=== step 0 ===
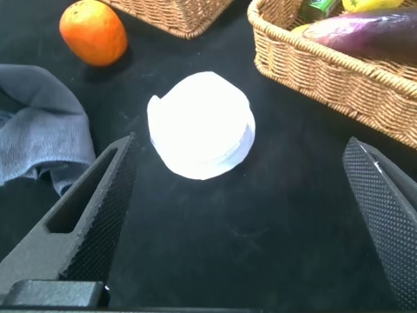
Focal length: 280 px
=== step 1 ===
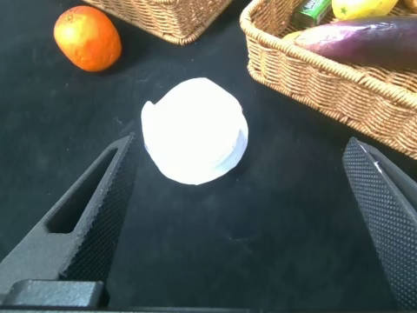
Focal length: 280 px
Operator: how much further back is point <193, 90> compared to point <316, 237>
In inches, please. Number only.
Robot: 2.1
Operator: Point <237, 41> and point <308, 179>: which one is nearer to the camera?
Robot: point <308, 179>
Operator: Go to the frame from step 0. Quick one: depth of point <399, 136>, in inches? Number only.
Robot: 9.5
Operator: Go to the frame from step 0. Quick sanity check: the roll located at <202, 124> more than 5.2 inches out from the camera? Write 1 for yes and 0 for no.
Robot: 1
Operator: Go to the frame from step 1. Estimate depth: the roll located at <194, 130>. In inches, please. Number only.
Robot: 10.6
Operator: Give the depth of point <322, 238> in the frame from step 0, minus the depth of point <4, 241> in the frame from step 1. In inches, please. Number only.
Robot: -3.1
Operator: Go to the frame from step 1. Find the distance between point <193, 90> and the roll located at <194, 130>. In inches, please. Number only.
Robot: 1.8
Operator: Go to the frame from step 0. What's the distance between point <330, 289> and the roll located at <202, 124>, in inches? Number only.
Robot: 6.9
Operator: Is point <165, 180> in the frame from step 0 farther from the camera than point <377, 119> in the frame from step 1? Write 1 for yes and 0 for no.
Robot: 1
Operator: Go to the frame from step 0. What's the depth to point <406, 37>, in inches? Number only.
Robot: 9.5
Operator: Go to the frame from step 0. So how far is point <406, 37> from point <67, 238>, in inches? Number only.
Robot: 11.7
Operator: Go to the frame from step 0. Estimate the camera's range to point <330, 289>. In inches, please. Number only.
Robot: 8.3
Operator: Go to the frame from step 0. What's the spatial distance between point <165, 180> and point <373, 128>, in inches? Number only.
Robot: 8.1
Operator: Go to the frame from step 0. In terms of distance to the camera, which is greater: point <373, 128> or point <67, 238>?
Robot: point <373, 128>
